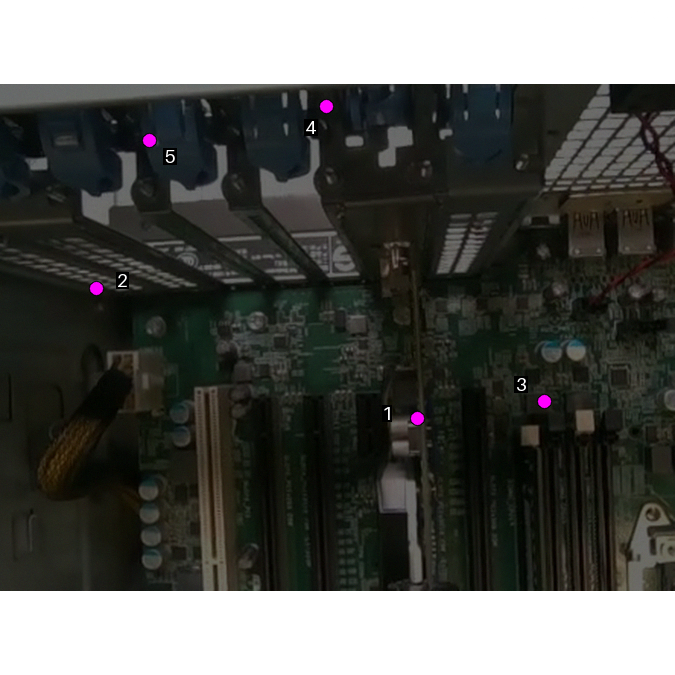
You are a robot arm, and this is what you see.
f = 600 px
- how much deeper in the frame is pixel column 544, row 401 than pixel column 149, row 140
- About 10.2cm.
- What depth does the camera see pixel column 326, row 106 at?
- Approximately 12.8cm.
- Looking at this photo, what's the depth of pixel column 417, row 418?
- 17.5cm, roughly.
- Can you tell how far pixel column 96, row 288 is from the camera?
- Pixel column 96, row 288 sits about 22.2cm away.
